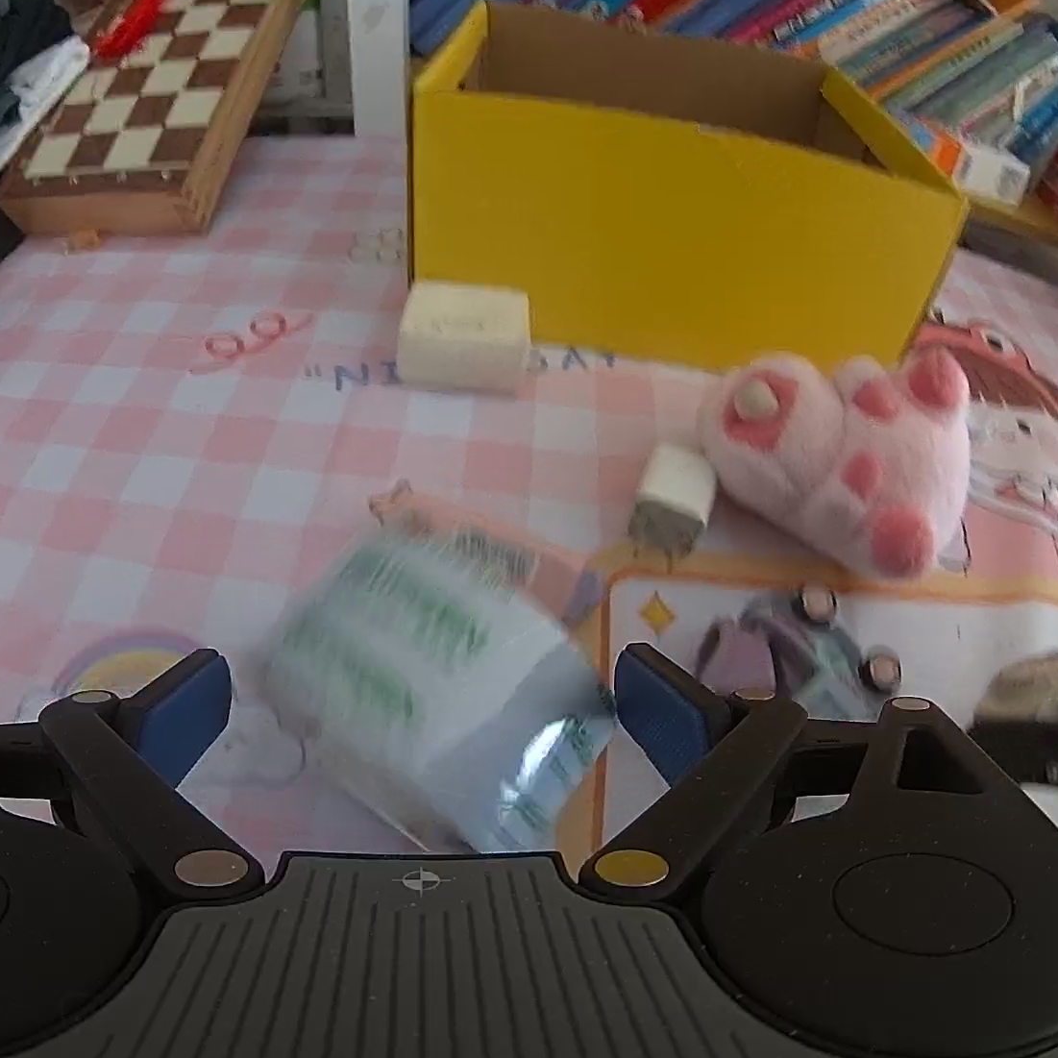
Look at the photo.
Judging by the image, how wide do you think the white block is? Tell me briefly. Maybe 0.055 m.
Which one is closer to the lens, the chessboard or the open yellow box, in this image? Tell me briefly. Closer: the open yellow box
Which has the larger distance to the camera, the white block or the white charger plug? Tell me briefly. The white block is further away.
